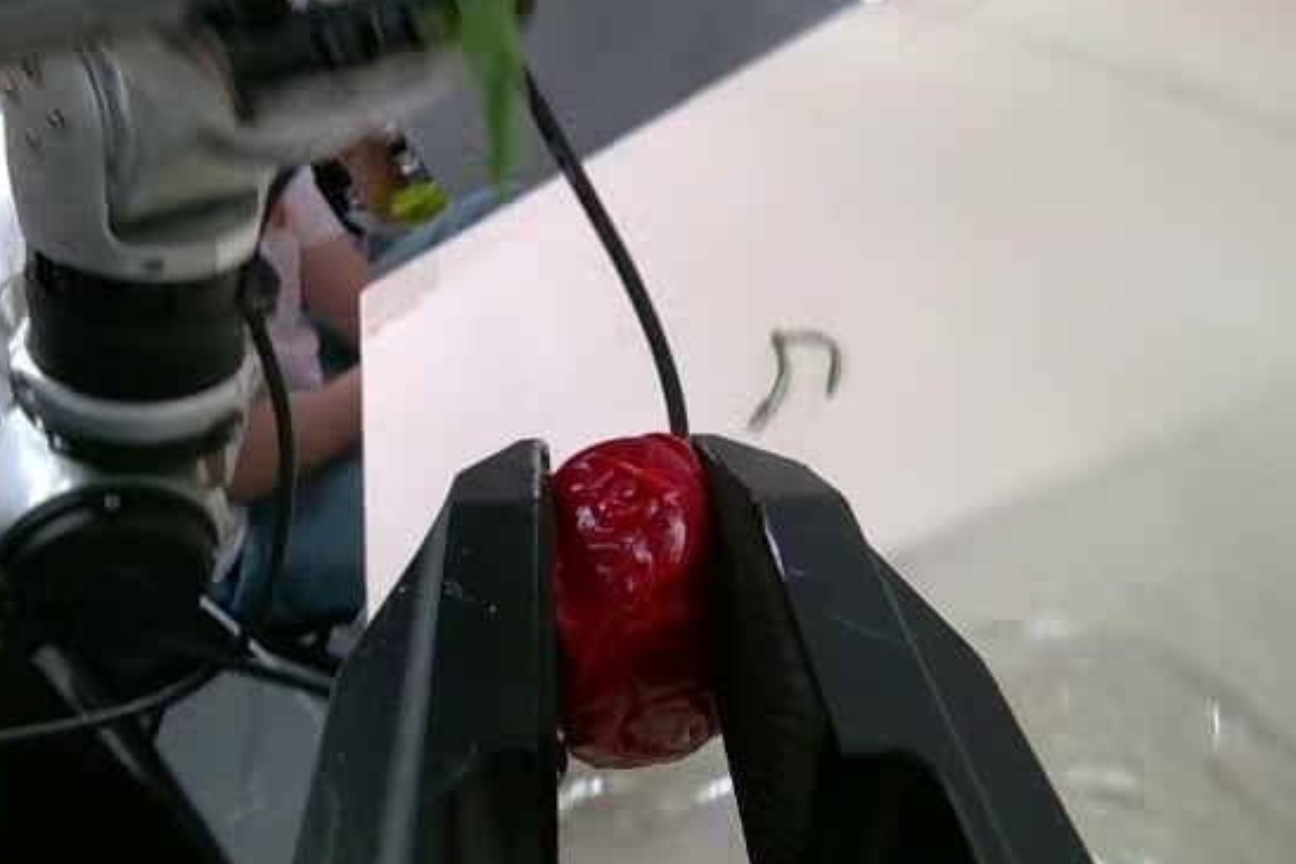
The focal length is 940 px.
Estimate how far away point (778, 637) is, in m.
0.07
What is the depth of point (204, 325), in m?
0.24
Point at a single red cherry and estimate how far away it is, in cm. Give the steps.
Location: (629, 597)
Endpoints: (628, 439), (639, 766)
Span in the image = √((639 − 628)² + (766 − 439)²) = 327 px
Physical span ≈ 3.0 cm
Depth = focal length × physical span ÷ span in the image = 940 × 3.0 ÷ 327 = 8.6 cm
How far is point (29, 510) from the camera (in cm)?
25.8
